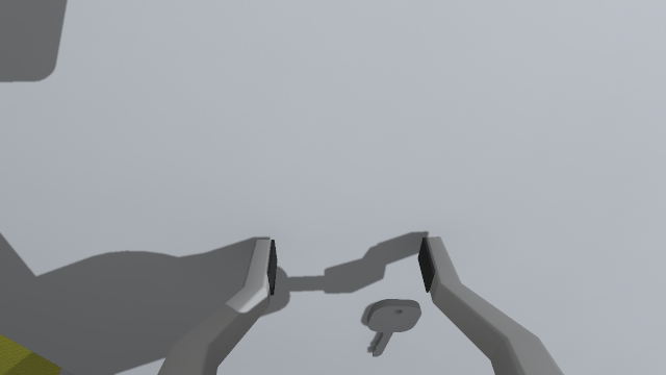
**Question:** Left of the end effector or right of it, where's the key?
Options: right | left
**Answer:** right

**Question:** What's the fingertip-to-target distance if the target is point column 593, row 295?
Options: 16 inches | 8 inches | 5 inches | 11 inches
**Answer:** 5 inches

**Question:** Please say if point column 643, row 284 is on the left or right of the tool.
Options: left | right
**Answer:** right

